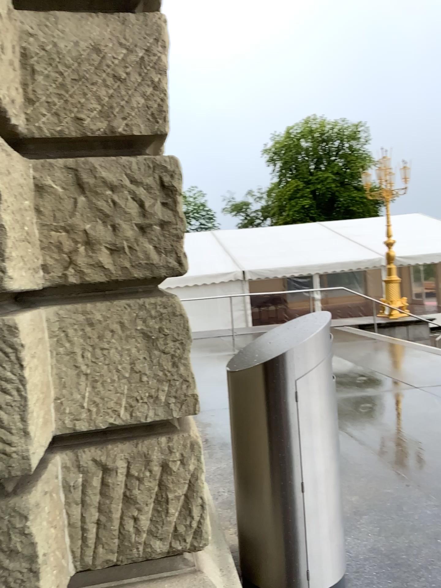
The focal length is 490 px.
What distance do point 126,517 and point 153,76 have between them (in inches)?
61.6

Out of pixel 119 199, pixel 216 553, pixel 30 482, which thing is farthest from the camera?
pixel 216 553

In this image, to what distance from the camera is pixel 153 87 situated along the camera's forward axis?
5.69ft

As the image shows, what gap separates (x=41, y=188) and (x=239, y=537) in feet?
5.82

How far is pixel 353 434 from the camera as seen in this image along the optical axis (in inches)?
164

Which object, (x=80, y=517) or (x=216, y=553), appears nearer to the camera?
(x=80, y=517)

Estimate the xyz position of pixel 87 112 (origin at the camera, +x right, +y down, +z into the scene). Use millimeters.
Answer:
(-462, -619, 1693)

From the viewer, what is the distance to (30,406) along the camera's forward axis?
4.48ft

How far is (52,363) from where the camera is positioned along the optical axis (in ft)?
5.53

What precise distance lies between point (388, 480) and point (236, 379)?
180 cm

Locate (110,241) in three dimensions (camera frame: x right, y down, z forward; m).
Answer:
(-0.39, -0.18, 1.72)

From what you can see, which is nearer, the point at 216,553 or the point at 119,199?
the point at 119,199

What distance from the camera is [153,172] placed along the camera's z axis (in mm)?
1727

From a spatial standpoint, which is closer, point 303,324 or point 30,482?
point 30,482

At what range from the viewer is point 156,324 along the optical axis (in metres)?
1.77

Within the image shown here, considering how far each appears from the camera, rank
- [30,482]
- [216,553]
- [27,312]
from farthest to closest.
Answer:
[216,553], [27,312], [30,482]

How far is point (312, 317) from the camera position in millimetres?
2232

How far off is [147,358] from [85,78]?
3.27 ft

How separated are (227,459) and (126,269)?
9.29 feet

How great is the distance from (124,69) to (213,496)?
9.00 ft

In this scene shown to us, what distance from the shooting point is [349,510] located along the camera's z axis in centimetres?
298

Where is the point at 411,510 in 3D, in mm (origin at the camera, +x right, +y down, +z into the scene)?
(1135, 1302, 2941)

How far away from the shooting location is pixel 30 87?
1676 mm
